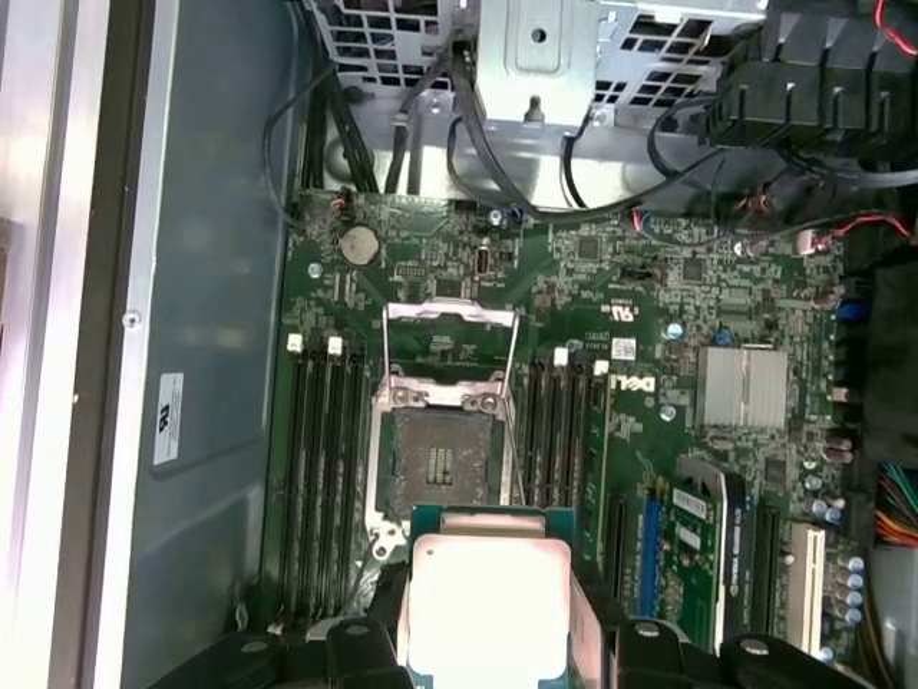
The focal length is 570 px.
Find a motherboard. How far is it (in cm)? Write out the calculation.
Pixel: (476, 358)
Edge pixels: (275, 401), (850, 445)
Size in the image = √((850 - 275)² + (445 - 401)²) = 577 px
Real size ≈ 30.4 cm
Distance from the camera = focal length · real size / size in the image = 570 · 30.4 / 577 = 30.0 cm
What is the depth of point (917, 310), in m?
0.258
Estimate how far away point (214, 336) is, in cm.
22.5
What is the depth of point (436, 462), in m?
0.300
